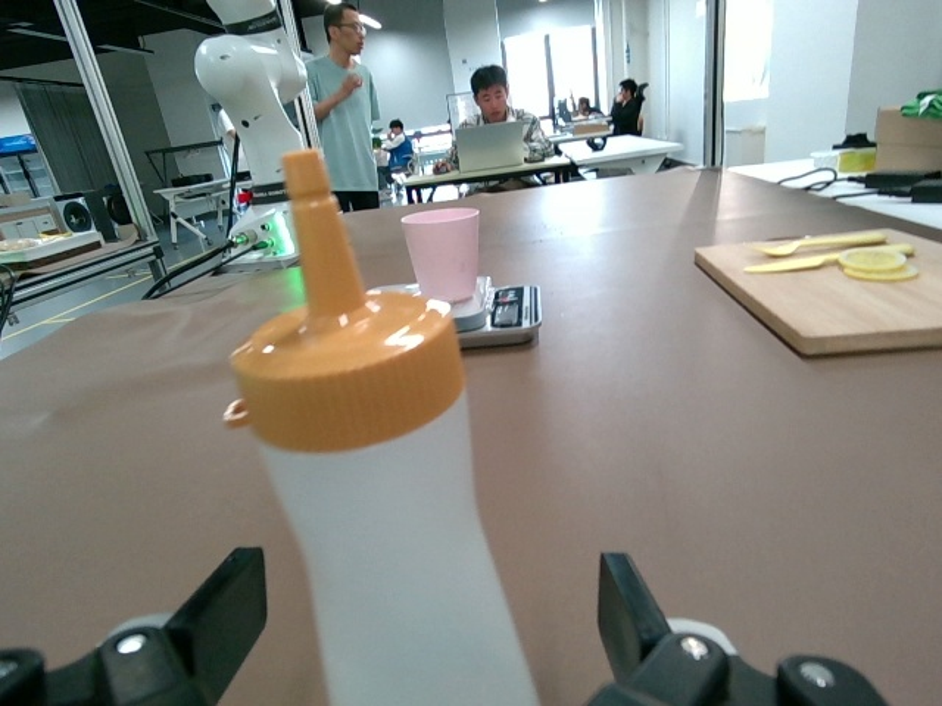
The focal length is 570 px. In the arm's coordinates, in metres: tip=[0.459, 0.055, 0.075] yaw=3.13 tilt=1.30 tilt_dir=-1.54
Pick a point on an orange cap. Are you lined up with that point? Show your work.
Orange cap: pixel (348, 371)
Where the gripper would land if lowered straight down: (437, 562)
Gap right in the picture ≈ -0.004 m
Gap up in the picture ≈ -0.026 m (measured parallel to the ground, though from here the point appears above the landing spot)
Picture right, in the arm's axes = (cos(yaw), sin(yaw)) = (cos(3.13), sin(3.13)) = (-1.000, 0.012)
Picture up, in the arm's axes = (-sin(yaw), cos(yaw)) = (-0.012, -1.000)
Move = gap right × picture right + gap up × picture up = -0.004 × (-1.000, 0.012) + (-0.026) × (-0.012, -1.000) = (0.004, 0.026) m
Target = tip + move = (0.459, 0.055) + (0.004, 0.026) = (0.463, 0.081) m
Distance to move = √(0.004² + 0.026²) = 0.026 m
Lined up (within 0.02 m)? 0.026 ≥ 0.02, so no
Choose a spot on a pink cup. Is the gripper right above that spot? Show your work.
Pink cup: pixel (439, 236)
Where the gripper would land if lowered straight down: (437, 562)
Gap right in the picture ≈ -0.014 m
Gap up in the picture ≈ 0.408 m
Picture right, in the arm's axes = (cos(yaw), sin(yaw)) = (cos(3.13), sin(3.13)) = (-1.000, 0.012)
Picture up, in the arm's axes = (-sin(yaw), cos(yaw)) = (-0.012, -1.000)
Move = gap right × picture right + gap up × picture up = -0.014 × (-1.000, 0.012) + 0.408 × (-0.012, -1.000) = (0.009, -0.408) m
Target = tip + move = (0.459, 0.055) + (0.009, -0.408) = (0.468, -0.353) m
Distance to move = √(0.009² + (-0.408)²) = 0.408 m
Lined up (within 0.02 m)? 0.408 ≥ 0.02, so no
